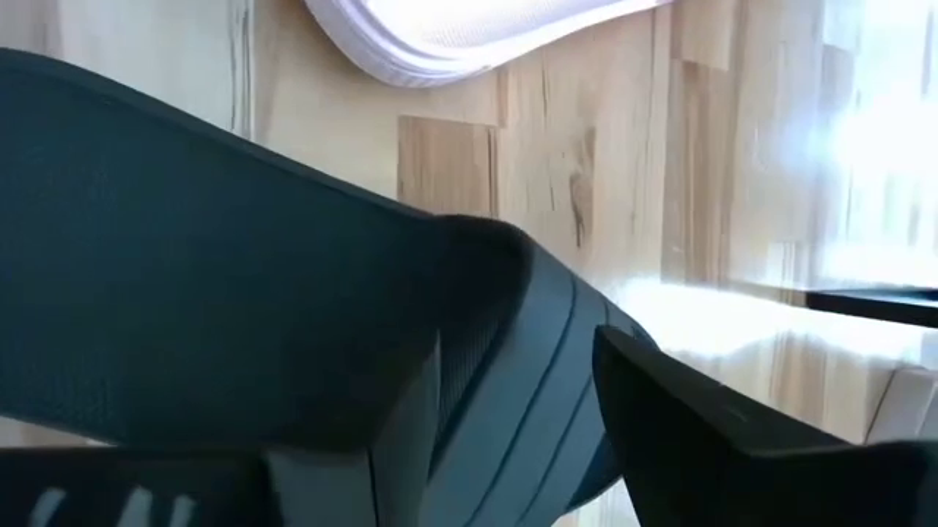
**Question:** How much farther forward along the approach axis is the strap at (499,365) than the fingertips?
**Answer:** 1.5 centimetres.

